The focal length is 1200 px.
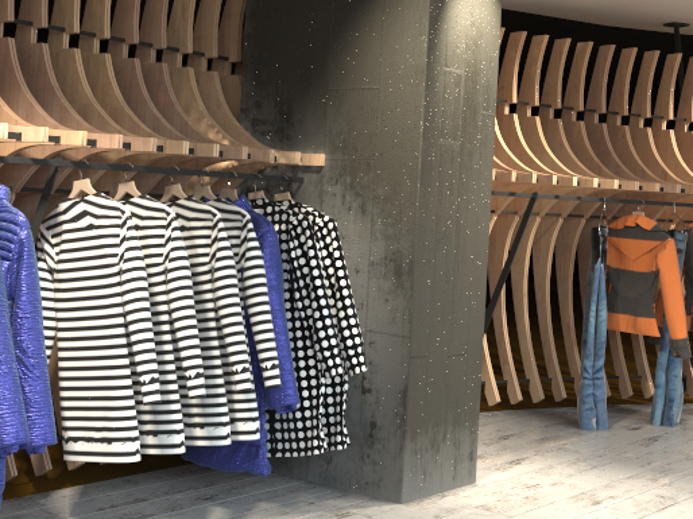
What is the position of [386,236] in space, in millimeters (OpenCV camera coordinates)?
(180, -106, 5465)

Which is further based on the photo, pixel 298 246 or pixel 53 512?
pixel 298 246

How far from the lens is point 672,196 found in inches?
326

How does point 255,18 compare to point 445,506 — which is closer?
point 445,506

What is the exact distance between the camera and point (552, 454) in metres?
6.71

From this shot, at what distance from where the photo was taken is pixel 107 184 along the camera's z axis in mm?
5483

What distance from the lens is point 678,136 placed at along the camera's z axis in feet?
28.9

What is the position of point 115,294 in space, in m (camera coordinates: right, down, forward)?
(-0.88, 0.13, 4.52)

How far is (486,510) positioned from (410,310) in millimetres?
945

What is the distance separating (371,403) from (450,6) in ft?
6.10

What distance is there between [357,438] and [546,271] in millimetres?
3024

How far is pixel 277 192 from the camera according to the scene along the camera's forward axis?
5864 millimetres

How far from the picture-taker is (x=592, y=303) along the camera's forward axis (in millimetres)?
7488

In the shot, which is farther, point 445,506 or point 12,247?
point 445,506

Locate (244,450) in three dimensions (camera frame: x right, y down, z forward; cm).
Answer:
(-45, 84, 529)

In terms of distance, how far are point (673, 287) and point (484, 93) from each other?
2.44 m

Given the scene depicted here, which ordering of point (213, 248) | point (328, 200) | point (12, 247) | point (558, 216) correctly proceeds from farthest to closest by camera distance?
point (558, 216), point (328, 200), point (213, 248), point (12, 247)

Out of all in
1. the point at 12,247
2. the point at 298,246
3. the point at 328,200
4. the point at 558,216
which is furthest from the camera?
the point at 558,216

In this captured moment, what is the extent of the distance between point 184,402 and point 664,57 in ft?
27.0

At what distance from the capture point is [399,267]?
17.8 feet

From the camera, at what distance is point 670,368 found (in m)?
7.83

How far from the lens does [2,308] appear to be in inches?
156

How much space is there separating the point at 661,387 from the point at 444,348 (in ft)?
8.94
